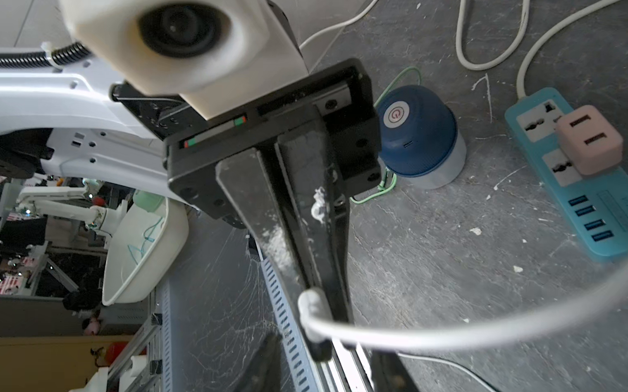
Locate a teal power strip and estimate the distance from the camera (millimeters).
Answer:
(615, 214), 215 millimeters

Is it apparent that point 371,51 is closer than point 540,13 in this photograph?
No

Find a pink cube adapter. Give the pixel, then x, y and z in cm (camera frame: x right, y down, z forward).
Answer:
[589,140], at (21.6, -4.1, 20.5)

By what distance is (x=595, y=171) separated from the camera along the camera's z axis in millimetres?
217

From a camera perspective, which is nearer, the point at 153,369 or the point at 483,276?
the point at 483,276

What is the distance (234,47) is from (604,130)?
0.276 meters

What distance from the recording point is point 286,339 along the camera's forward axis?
44.9 cm

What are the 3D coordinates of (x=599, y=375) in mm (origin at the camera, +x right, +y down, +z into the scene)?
(233, 136, 218)

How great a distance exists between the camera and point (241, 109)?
0.132 metres

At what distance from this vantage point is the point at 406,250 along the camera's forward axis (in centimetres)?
35.9

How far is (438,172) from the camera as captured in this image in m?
0.303

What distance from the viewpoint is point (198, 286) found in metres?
0.685

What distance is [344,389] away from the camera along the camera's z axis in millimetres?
365

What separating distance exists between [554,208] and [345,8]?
59.8 centimetres

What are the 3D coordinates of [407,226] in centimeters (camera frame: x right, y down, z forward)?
(12.5, 3.8, 36.8)

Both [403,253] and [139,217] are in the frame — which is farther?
[139,217]

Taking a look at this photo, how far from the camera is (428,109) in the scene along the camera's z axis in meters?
0.271

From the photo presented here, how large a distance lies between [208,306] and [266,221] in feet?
1.978

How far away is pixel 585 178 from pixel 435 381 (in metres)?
0.236
